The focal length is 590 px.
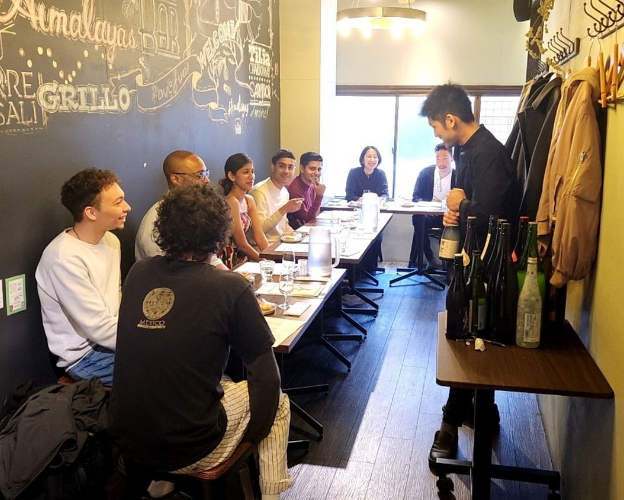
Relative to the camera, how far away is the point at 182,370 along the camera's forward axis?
171 cm

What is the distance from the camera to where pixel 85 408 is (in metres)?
2.00

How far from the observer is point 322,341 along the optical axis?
12.6 feet

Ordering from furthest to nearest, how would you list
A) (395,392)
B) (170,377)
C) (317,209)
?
(317,209), (395,392), (170,377)

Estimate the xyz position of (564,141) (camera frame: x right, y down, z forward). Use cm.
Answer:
(83, -36, 196)

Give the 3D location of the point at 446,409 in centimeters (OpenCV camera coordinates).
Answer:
(62, 73, 273)

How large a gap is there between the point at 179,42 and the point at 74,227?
1.85 metres

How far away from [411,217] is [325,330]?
2.75 meters

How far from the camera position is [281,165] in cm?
458

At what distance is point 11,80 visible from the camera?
2309 millimetres

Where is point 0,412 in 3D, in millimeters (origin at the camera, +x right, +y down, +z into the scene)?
(-1106, 575, 2104)

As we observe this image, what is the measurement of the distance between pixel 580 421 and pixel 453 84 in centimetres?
150

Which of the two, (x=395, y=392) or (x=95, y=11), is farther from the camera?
(x=395, y=392)

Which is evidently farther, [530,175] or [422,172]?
[422,172]

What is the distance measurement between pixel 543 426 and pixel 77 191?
2.48 m

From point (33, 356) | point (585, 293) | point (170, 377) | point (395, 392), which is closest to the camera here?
point (170, 377)

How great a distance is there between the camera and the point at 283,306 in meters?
2.60

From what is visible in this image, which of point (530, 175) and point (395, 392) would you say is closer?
point (530, 175)

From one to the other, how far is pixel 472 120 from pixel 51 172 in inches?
72.7

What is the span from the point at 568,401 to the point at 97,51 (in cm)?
264

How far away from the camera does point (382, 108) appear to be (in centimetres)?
691

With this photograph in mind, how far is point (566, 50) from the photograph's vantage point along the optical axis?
8.77 ft

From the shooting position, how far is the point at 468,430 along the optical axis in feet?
9.70
